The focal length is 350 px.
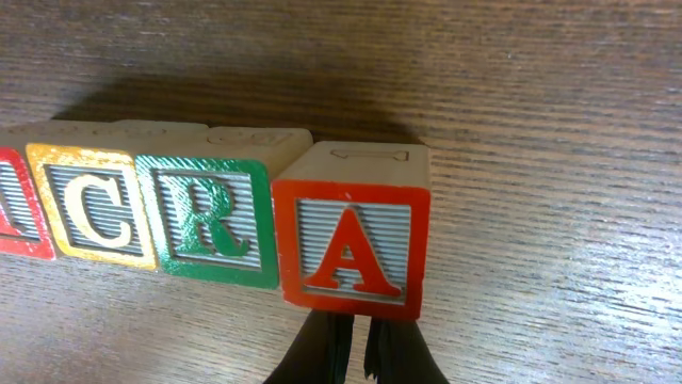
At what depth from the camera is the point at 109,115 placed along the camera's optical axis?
0.105m

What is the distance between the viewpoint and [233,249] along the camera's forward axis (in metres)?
0.074

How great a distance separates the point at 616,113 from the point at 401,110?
0.047 metres

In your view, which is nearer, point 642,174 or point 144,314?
point 642,174

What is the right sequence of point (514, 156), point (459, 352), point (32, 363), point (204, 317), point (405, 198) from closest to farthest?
point (405, 198)
point (514, 156)
point (459, 352)
point (204, 317)
point (32, 363)

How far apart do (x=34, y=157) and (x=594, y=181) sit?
130mm

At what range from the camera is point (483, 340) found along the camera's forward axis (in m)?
0.105

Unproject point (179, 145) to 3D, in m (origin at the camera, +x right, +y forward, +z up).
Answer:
(-0.035, 0.076, 0.010)

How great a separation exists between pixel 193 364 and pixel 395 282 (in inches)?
4.55

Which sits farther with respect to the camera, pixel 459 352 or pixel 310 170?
pixel 459 352

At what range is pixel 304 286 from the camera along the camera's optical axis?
0.237ft

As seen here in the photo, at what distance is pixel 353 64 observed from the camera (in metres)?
0.084

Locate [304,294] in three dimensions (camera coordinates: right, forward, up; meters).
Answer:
(-0.007, 0.073, -0.022)

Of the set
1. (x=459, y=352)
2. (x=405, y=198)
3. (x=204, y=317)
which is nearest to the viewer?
(x=405, y=198)

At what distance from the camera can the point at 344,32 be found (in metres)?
0.082

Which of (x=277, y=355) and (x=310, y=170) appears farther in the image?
(x=277, y=355)

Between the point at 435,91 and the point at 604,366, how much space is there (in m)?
0.094

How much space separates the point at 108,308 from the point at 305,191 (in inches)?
4.98

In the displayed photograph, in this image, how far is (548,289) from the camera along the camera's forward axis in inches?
3.71

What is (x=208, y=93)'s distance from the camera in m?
0.095

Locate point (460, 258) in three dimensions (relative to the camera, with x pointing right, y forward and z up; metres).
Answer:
(0.034, 0.097, -0.019)

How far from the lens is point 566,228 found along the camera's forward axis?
3.43 inches

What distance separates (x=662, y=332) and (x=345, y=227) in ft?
0.308
